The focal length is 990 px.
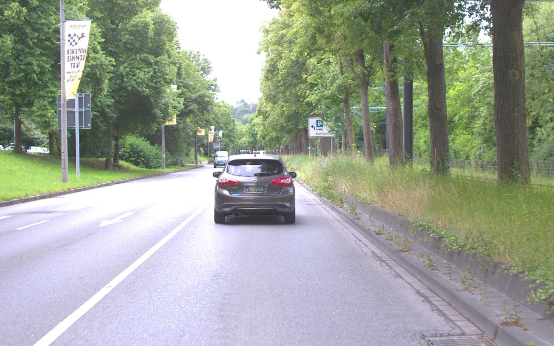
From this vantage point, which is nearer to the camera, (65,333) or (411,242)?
(65,333)

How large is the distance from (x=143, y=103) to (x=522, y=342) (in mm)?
66445

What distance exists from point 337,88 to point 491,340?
4360 cm

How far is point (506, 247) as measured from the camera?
34.8 ft

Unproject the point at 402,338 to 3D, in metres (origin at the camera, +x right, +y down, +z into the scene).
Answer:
(1.08, 1.43, 8.39)

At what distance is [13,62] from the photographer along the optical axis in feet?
186

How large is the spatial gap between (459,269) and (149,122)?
6863 cm

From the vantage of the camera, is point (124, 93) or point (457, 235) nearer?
point (457, 235)

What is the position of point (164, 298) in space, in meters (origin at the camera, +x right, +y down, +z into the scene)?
(-1.20, 1.38, 10.63)

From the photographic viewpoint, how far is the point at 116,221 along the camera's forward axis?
22795 millimetres

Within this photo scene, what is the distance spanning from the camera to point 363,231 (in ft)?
65.1

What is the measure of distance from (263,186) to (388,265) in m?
6.96

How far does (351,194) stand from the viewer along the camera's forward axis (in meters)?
26.9

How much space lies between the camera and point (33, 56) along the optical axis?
57.3 meters

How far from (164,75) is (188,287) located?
191ft

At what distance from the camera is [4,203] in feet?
99.6

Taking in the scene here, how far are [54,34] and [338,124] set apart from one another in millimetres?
18228

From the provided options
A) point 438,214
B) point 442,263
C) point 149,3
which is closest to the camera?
point 442,263

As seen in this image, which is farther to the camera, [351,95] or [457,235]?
[351,95]

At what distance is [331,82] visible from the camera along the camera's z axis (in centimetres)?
5088

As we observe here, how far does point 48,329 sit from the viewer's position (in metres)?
8.56

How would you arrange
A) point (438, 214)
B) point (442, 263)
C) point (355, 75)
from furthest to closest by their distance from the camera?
point (355, 75) > point (438, 214) > point (442, 263)

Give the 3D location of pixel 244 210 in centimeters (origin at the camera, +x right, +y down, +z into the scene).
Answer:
(-62, 85, 2038)
